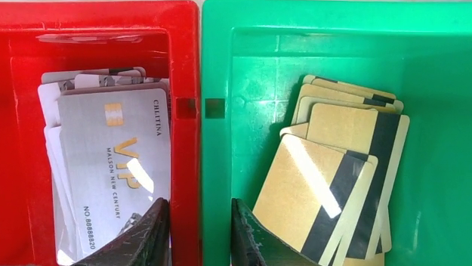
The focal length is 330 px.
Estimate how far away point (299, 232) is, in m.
0.186
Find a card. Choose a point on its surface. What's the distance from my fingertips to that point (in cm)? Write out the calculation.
Where the fingertips would meet: pixel (202, 205), depth ≈ 14.9 cm
Card: pixel (318, 178), depth ≈ 18.2 cm
Ahead = object depth - fingertip depth = 18.2 - 14.9 = 3.3 cm
Right of the fingertips ≈ 6.4 cm
Down from the fingertips ≈ -1.0 cm
Straight-line distance = √(ahead² + right² + down²) = √(3.3² + 6.4² + (-1.0)²) = 7.3 cm
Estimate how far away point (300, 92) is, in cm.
17.7
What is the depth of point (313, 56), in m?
0.174
